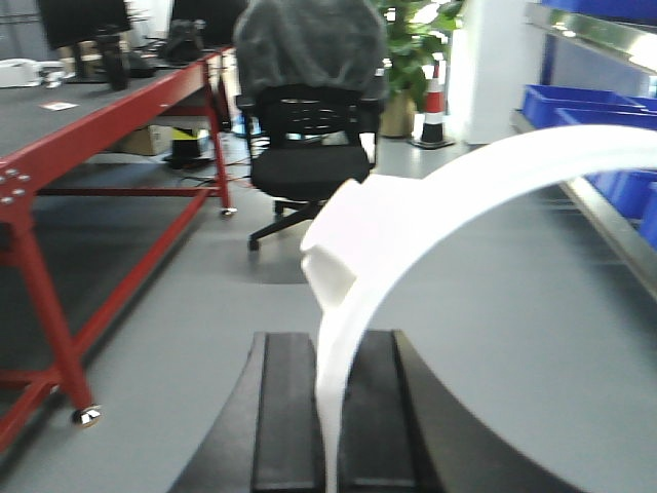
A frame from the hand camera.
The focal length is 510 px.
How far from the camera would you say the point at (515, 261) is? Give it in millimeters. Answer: The depth is 2103 mm.
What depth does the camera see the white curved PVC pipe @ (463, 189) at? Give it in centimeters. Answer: Maybe 8.8 cm.
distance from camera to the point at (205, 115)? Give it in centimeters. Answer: Approximately 244.0 cm.
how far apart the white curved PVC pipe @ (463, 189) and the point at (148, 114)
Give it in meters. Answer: Close to 1.886 m.
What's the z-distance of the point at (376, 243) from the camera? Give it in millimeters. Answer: I'd estimate 92 mm.
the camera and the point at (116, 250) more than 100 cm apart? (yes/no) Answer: yes
